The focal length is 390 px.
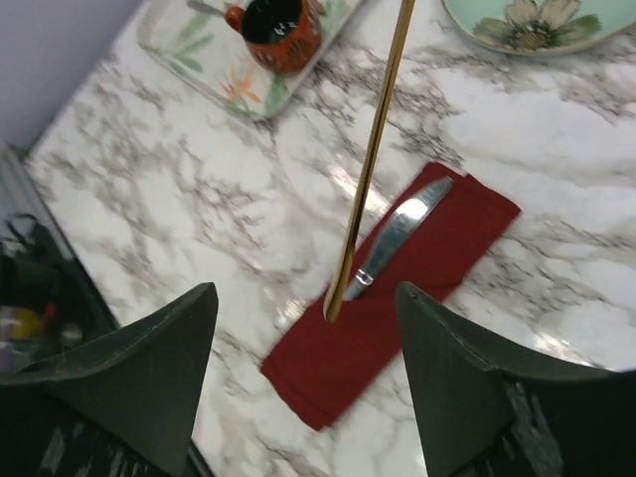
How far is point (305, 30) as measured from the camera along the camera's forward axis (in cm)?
38.9

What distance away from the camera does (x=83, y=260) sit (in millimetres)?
520

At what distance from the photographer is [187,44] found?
52.5 cm

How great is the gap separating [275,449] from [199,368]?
0.282 m

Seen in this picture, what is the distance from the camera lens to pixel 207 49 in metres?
0.507

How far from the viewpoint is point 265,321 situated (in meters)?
0.395

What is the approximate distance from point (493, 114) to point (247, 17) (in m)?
0.269

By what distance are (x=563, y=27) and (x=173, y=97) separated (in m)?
0.447

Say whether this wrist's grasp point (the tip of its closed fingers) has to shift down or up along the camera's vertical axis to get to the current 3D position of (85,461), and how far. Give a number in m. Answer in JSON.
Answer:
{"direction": "down", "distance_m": 0.020}

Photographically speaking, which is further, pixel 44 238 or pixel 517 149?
pixel 44 238

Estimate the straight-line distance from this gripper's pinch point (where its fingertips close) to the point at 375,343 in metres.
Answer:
0.195

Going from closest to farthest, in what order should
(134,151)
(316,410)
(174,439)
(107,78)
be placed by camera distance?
(174,439)
(316,410)
(134,151)
(107,78)

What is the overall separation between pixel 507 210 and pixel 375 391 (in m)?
0.188

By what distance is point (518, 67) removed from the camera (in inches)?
13.86

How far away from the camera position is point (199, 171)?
0.472 m

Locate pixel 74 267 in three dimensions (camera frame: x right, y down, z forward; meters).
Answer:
(-0.330, 0.036, 0.517)

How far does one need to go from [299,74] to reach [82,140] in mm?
362

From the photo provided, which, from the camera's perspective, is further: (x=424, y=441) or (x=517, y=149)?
(x=517, y=149)

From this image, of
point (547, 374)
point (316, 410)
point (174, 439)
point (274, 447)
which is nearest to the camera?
point (547, 374)

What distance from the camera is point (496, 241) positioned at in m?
0.328

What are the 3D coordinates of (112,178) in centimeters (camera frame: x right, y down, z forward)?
(-28.5, -8.5, 53.2)

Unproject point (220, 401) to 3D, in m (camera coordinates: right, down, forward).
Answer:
(-0.103, 0.165, 0.396)

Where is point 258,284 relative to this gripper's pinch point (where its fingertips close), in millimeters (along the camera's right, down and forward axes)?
(-58, 26, 258)

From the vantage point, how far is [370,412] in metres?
0.338

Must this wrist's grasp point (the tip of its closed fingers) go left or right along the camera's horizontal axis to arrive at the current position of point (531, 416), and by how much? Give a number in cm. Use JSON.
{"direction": "right", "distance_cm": 3.6}

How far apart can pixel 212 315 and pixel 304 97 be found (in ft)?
1.140

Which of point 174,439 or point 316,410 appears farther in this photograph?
point 316,410
